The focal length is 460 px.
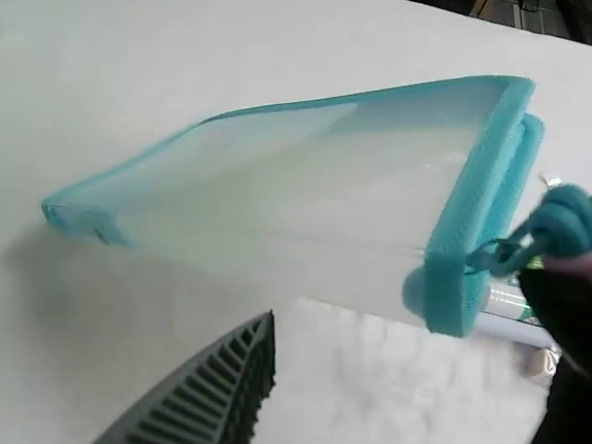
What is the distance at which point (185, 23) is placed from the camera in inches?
13.75

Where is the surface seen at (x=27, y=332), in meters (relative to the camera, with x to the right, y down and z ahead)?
(-0.141, 0.058, 0.244)

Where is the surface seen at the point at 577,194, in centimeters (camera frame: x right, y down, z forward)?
(6.8, -0.7, 11.3)

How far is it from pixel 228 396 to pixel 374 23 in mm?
332

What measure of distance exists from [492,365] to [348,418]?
0.280 feet

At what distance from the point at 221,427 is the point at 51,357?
0.610ft

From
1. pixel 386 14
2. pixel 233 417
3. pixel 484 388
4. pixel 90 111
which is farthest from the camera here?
pixel 386 14

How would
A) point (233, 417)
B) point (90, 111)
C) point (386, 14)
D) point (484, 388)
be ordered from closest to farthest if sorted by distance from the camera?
1. point (233, 417)
2. point (484, 388)
3. point (90, 111)
4. point (386, 14)

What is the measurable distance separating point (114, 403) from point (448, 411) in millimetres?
170

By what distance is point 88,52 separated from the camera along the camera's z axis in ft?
1.09

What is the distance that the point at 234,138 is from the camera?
30.1 cm

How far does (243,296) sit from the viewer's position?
260 millimetres

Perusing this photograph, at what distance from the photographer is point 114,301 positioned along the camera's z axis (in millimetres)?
254

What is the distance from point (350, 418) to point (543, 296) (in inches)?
6.22

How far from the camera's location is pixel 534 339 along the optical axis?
0.857ft

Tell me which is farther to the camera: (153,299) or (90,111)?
(90,111)

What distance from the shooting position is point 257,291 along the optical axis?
0.861ft

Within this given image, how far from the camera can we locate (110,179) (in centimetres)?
28.0

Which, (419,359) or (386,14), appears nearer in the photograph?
(419,359)

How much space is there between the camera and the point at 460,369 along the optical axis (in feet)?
0.82

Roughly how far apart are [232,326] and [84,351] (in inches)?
3.03

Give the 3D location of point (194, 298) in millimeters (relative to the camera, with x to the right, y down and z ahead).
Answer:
(-56, 42, 258)
